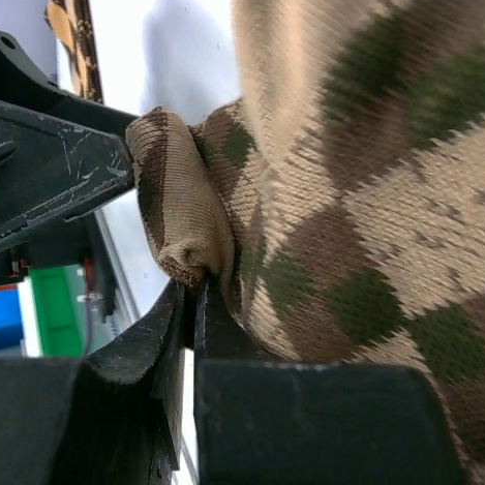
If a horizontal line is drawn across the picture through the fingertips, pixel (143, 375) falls below it.
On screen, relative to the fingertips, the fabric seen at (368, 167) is higher.
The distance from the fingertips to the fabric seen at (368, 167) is 8.1 centimetres.
